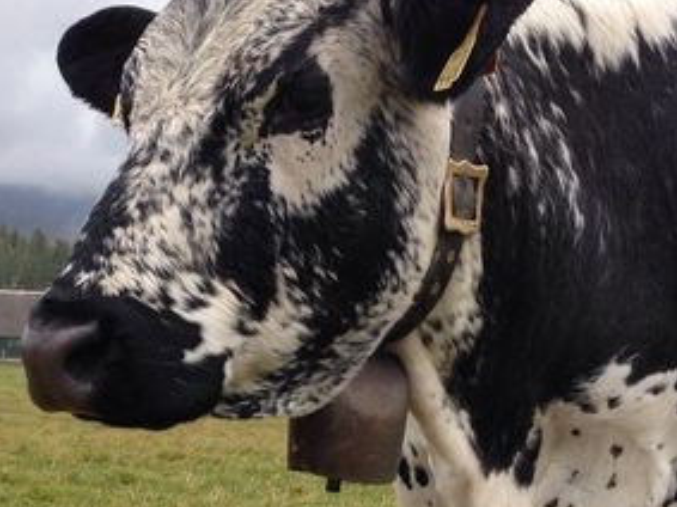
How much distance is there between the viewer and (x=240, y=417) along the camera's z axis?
2922 millimetres

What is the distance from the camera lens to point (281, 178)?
2733 millimetres

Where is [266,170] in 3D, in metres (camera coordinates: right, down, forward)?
(-0.15, -0.18, 2.73)

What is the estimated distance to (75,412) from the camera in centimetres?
248

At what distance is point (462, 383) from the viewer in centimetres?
332

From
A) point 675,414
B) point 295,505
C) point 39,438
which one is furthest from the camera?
point 39,438

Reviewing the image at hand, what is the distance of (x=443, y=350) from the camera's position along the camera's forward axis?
327 centimetres

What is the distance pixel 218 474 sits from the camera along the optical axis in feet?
54.1

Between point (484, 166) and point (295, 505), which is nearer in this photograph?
point (484, 166)

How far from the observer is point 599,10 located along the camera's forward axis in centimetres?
383

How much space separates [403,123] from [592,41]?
1113mm

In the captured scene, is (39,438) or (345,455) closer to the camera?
(345,455)

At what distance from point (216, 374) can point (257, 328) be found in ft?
0.46

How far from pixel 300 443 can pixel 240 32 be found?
3.66 feet

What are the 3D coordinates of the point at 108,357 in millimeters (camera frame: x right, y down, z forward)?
(-448, 203, 2481)

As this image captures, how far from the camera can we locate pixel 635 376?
136 inches

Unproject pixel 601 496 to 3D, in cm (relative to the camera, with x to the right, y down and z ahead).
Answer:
(71, 65, 355)

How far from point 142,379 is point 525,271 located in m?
1.20

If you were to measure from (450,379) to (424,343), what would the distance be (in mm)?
132

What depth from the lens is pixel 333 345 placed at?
2884 millimetres

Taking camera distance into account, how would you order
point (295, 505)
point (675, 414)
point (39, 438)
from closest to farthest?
1. point (675, 414)
2. point (295, 505)
3. point (39, 438)

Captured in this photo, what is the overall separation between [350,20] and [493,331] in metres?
0.92

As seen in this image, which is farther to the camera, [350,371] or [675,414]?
[675,414]
